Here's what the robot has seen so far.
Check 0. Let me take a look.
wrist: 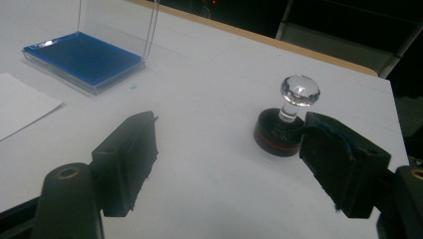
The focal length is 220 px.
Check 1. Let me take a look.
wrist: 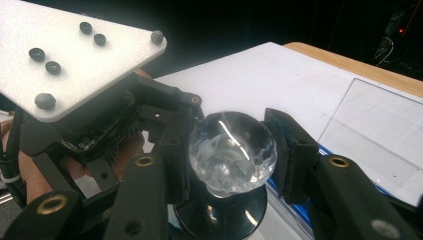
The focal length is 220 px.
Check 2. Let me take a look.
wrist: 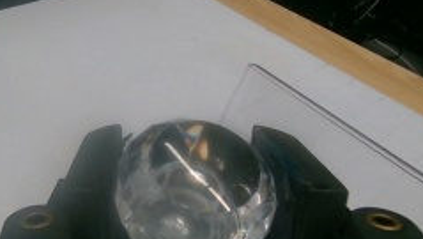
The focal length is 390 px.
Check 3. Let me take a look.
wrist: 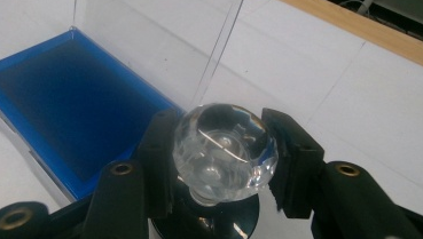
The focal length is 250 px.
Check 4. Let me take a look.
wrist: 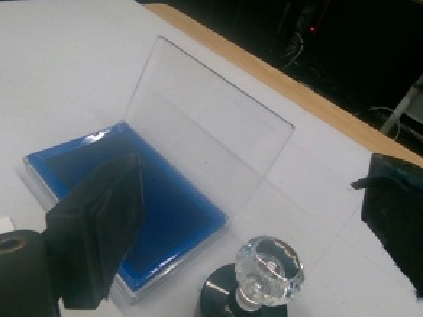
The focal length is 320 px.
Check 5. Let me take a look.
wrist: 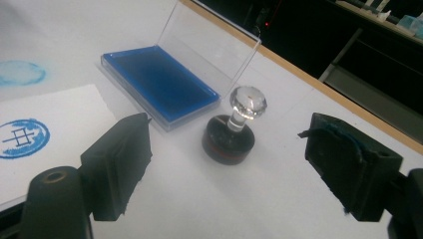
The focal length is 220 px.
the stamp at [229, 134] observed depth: 22 cm
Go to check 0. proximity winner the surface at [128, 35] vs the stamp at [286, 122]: the stamp at [286, 122]
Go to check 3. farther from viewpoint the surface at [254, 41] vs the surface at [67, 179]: the surface at [254, 41]
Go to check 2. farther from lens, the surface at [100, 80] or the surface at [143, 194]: the surface at [100, 80]
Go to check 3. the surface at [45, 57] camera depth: 18 cm
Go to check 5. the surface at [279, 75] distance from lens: 41 cm
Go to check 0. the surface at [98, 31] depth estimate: 34 cm
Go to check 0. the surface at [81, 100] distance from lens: 25 cm
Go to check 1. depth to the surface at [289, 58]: 48 cm
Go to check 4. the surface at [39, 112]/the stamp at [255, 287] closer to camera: the stamp at [255, 287]
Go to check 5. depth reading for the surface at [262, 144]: 26 cm
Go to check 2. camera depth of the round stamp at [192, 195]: 8 cm
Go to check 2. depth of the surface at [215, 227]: 8 cm
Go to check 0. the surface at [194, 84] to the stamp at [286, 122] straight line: 14 cm
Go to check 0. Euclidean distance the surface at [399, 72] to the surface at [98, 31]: 192 cm
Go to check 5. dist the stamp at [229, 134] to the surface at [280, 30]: 192 cm
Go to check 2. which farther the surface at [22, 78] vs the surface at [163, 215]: the surface at [22, 78]
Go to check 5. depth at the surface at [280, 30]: 186 cm
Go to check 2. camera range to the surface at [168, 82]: 35 cm
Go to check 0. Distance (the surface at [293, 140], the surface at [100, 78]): 23 cm
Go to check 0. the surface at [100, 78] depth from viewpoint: 26 cm
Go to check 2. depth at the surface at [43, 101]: 30 cm
